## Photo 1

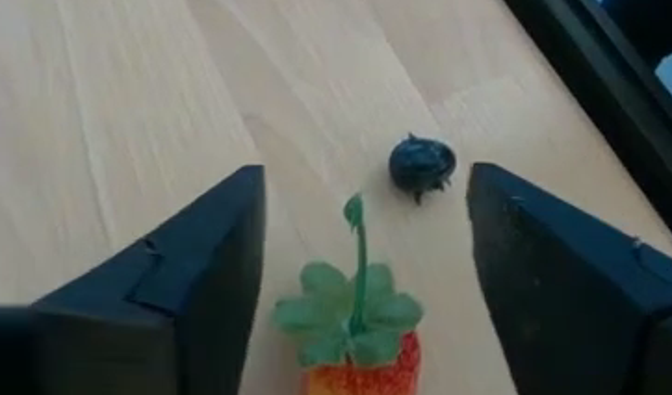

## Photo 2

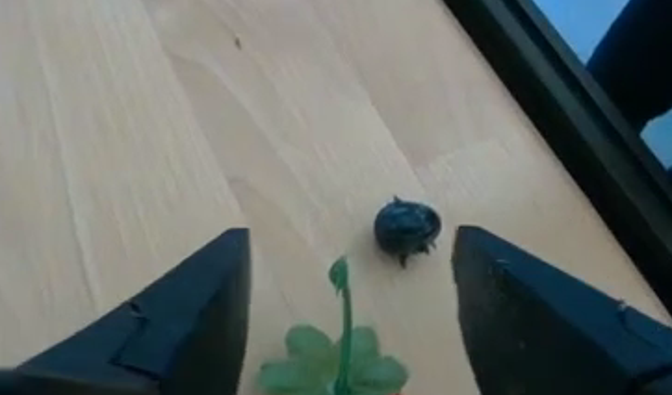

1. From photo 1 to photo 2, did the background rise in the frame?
no
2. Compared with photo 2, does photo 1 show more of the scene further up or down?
down
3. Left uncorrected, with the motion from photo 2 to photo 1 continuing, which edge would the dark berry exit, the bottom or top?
top
